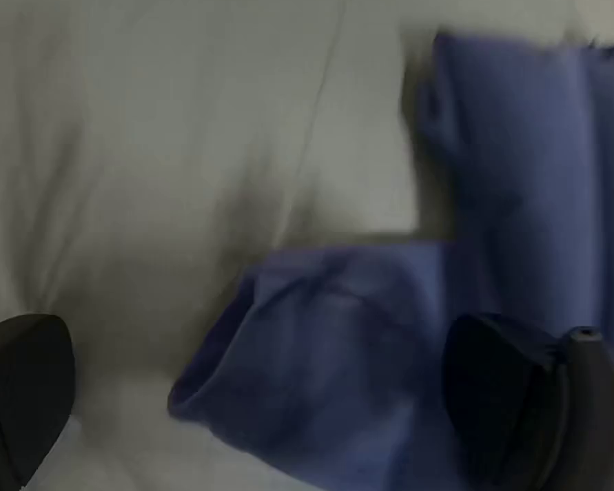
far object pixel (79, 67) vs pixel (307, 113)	pixel (307, 113)
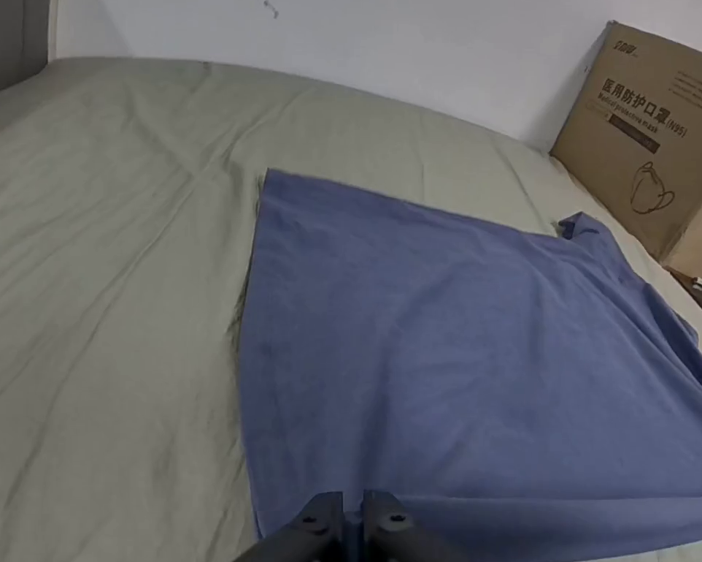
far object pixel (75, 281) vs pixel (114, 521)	pixel (75, 281)
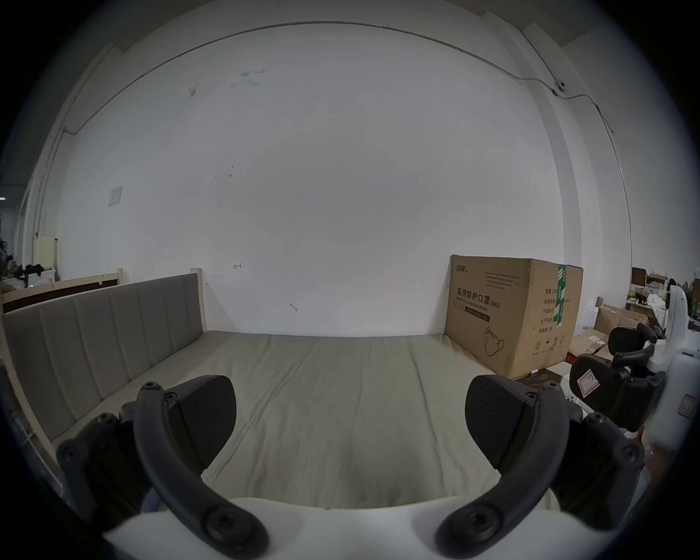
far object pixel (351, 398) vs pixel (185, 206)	pixel (185, 206)
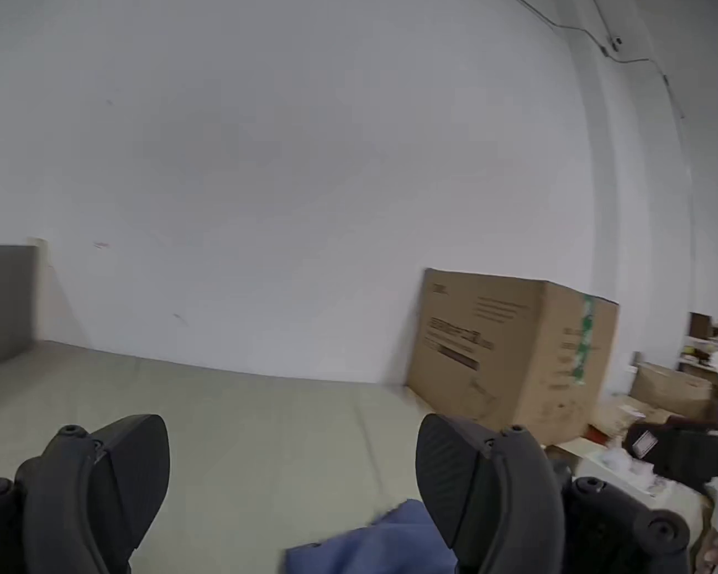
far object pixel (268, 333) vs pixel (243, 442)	pixel (268, 333)
